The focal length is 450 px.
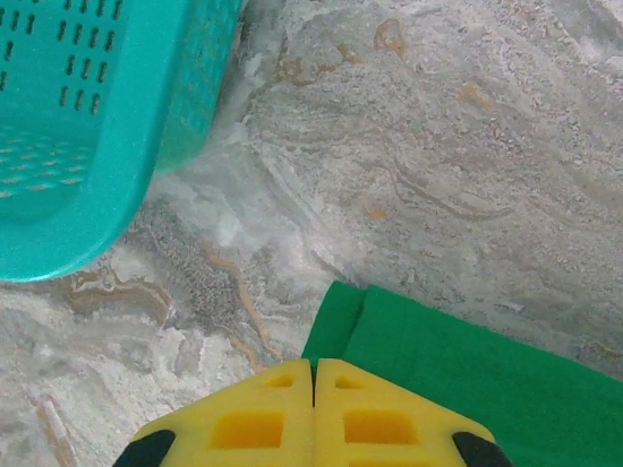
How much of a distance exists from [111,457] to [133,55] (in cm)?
20.0

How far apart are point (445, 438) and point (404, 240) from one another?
12.9 cm

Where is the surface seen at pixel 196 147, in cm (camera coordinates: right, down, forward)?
(-4.8, -3.6, 18.4)

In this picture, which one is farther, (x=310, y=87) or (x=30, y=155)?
(x=310, y=87)

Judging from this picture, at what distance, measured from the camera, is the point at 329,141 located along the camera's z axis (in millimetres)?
192

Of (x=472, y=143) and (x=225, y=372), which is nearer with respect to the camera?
(x=472, y=143)

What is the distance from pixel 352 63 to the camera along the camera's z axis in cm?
18.9

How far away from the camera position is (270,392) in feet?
0.251

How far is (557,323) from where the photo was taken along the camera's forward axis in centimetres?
17.8

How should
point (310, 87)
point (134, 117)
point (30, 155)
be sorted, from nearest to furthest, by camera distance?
point (134, 117), point (30, 155), point (310, 87)

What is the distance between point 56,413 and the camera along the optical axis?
0.723ft

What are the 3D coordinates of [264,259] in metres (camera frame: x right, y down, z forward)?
(-0.021, 0.012, 0.199)

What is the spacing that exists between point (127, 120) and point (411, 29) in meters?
0.136

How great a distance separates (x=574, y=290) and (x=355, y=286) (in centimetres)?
8.7

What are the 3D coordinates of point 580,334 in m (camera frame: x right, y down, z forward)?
(0.106, 0.040, 0.176)

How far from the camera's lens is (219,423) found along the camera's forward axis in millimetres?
69

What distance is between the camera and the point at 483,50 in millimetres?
179

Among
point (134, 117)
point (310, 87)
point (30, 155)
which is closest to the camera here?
point (134, 117)

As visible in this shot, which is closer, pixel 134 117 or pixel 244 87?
pixel 134 117

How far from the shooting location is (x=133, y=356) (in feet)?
0.694

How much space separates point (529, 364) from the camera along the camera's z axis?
0.160m

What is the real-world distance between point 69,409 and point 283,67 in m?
0.195

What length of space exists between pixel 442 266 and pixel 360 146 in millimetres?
61
